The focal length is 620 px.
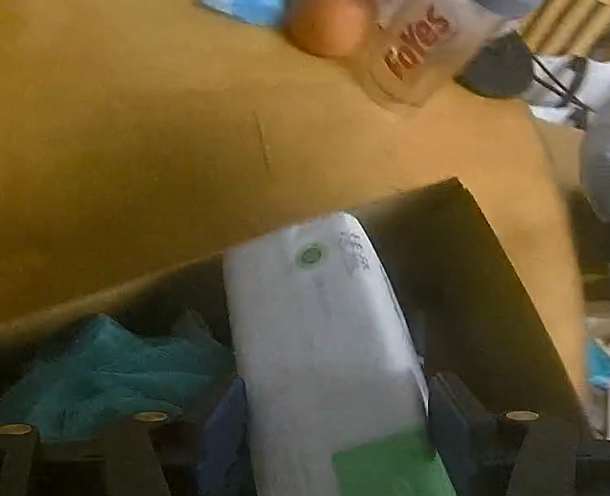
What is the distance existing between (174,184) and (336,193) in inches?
4.95

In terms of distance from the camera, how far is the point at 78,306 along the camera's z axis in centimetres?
20.3

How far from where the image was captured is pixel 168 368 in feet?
0.585

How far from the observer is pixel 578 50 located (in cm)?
85.3

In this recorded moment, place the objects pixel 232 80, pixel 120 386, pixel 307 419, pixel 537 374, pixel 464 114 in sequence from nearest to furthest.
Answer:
1. pixel 307 419
2. pixel 120 386
3. pixel 537 374
4. pixel 232 80
5. pixel 464 114

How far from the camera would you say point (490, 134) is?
580mm

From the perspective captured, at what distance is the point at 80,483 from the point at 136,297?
4.86 inches

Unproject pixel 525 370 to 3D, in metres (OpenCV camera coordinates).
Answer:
(0.107, 0.060, 0.282)

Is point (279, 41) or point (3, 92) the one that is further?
point (279, 41)

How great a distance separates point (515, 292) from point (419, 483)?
17.3cm

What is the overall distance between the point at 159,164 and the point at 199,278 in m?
0.222

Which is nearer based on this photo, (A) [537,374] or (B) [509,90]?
(A) [537,374]

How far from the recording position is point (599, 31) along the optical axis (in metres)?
0.831

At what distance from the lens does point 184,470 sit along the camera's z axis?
0.096 meters

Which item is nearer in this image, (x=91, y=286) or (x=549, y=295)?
(x=91, y=286)

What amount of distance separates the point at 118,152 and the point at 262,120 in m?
0.118

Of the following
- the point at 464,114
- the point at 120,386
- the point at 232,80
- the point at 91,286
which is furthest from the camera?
the point at 464,114

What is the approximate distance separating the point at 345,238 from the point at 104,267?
248mm

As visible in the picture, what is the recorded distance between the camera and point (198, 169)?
43.0 cm

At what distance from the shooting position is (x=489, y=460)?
10.2 centimetres

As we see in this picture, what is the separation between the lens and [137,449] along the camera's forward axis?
9.0 cm

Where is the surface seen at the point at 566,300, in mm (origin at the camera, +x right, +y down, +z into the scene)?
(239, 49, 529)

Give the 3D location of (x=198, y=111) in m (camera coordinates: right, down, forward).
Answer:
(-0.081, -0.102, 0.451)
